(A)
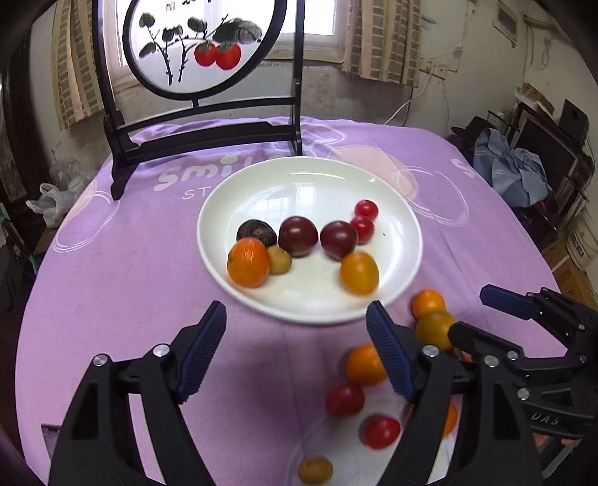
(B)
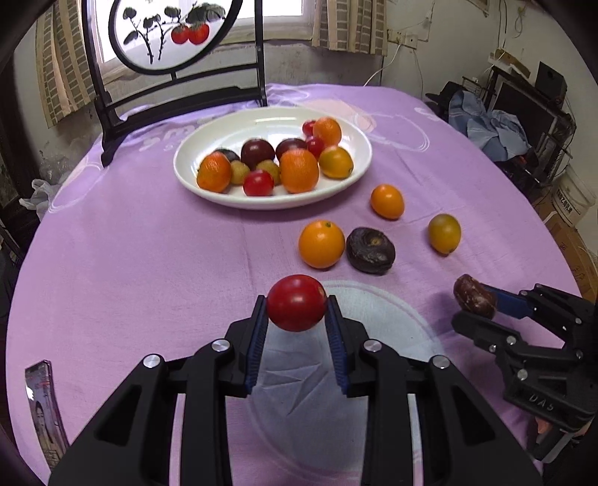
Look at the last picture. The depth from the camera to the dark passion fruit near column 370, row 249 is 0.183 m.
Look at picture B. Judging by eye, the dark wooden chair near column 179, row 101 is 0.351 m from the camera.
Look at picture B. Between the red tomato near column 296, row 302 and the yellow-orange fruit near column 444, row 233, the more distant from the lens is the yellow-orange fruit.
